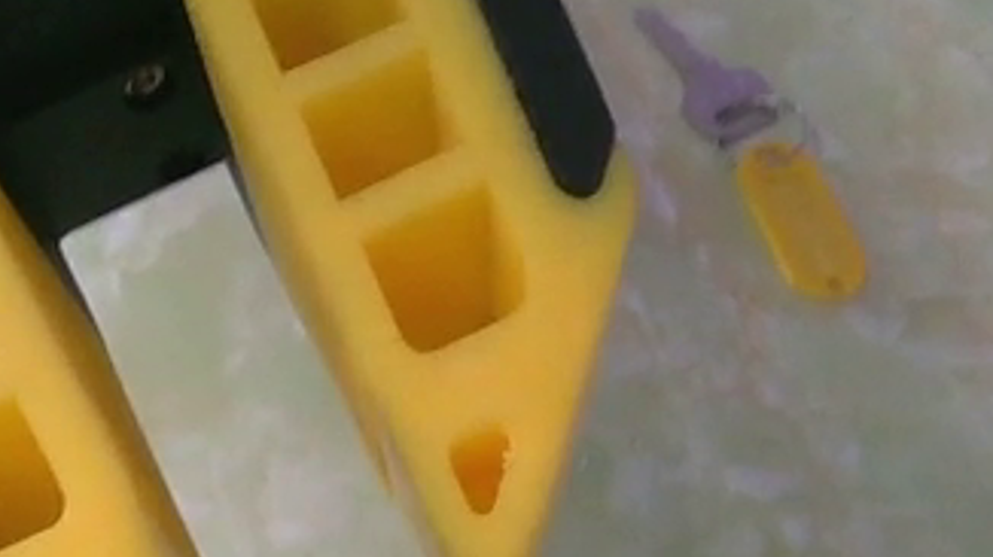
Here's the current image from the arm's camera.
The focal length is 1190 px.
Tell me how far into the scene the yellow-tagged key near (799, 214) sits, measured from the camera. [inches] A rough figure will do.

About 12 inches.

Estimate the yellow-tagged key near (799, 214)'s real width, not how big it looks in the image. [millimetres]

About 22 millimetres.

